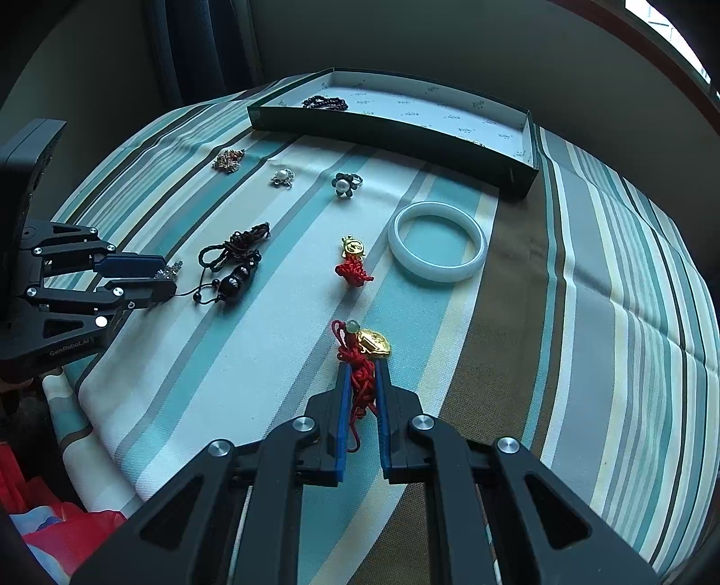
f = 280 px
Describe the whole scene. Several pieces of jewelry, including a pale bangle, red-corded gold pieces and a black beaded cord, are laid out on a striped cloth. A shallow dark-edged box with a light interior sits at the back with a dark beaded item inside. Black gripper jaws reach in from the bottom and the left, with the bottom one at a red cord.
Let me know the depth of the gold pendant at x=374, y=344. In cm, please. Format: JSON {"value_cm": 13.8}
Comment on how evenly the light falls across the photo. The lighting is uneven, with the middle of the cloth well lit and the corners of the photo dark.
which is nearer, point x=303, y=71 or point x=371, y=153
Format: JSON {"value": "point x=371, y=153"}
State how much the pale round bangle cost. Can't tell from the photo.
